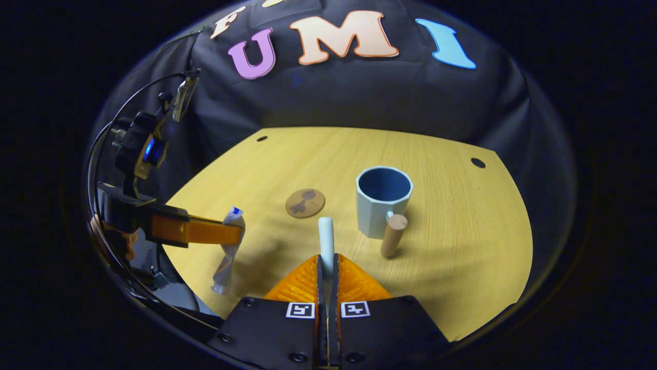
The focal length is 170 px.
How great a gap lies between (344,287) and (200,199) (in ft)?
1.564

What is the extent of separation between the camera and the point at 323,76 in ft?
1.596

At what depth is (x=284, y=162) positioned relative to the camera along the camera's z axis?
17.66 inches

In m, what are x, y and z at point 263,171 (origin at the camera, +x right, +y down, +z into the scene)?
(-0.185, -0.055, 0.430)

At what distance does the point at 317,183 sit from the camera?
0.351m

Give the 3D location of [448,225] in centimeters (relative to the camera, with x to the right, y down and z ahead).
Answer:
(19.1, 6.6, 20.9)

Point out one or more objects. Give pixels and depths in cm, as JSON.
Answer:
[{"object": "pale toothbrush", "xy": [326, 237], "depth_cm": 13.4}, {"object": "pale blue cup", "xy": [382, 205], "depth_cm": 16.4}, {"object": "coaster", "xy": [305, 202], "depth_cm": 30.6}]

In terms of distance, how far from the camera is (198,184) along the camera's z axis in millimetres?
441

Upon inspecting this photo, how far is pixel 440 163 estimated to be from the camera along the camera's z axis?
0.344m

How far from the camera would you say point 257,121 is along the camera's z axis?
674 millimetres

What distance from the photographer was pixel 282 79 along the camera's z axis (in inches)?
20.62

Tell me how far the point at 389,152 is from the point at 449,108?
325 millimetres

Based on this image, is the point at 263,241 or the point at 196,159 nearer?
the point at 263,241

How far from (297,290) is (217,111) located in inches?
34.68

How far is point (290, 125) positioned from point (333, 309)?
75.6 cm

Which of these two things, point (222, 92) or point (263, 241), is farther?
point (222, 92)

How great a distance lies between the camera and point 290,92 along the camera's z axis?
22.26 inches

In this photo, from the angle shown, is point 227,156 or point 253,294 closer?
point 253,294
